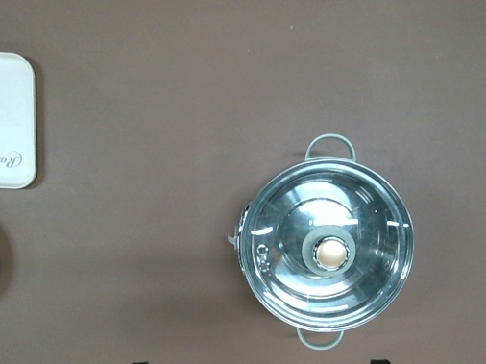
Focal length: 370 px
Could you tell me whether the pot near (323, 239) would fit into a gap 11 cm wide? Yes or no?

no

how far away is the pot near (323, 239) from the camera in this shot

48.2 cm

